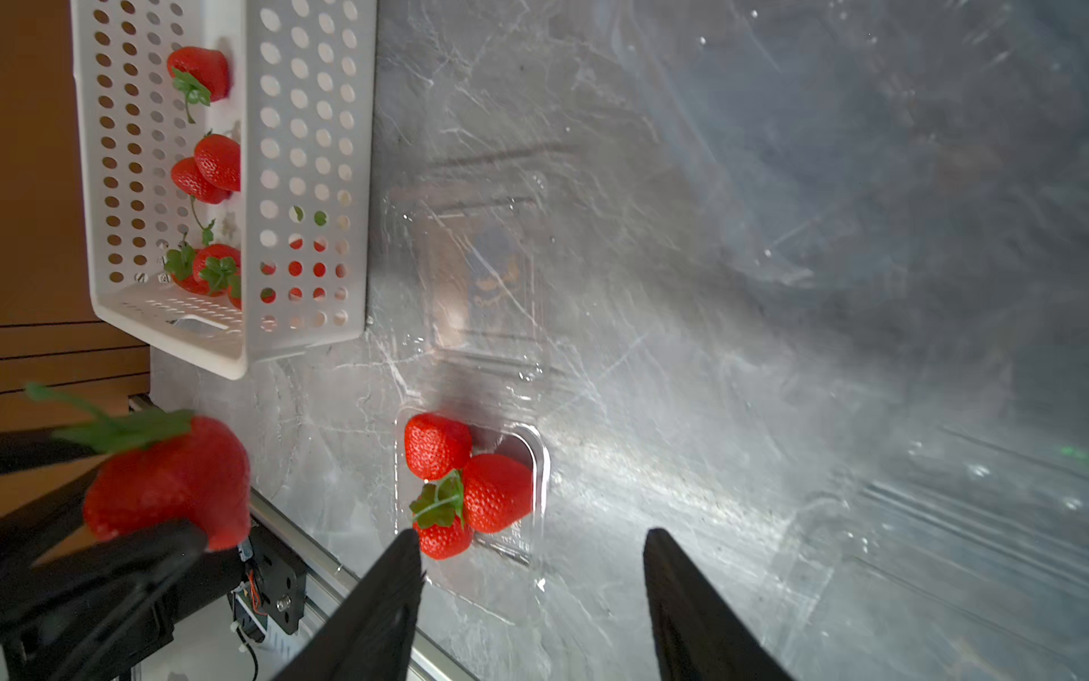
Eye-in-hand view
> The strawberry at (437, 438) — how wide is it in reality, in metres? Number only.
0.037
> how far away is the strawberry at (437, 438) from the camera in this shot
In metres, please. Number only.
0.208
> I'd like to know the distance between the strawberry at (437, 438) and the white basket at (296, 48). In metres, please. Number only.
0.215
